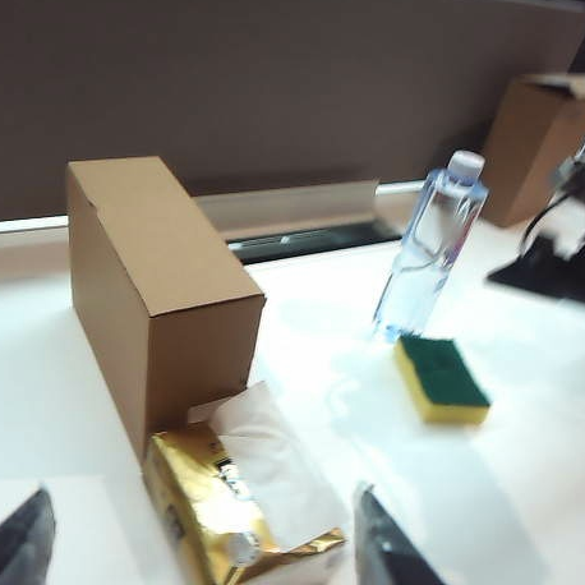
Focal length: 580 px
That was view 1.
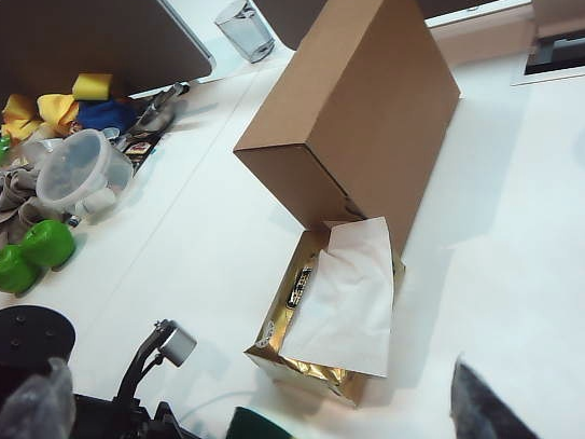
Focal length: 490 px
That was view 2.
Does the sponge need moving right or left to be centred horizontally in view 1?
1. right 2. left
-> 2
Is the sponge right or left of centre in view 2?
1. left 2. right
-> 1
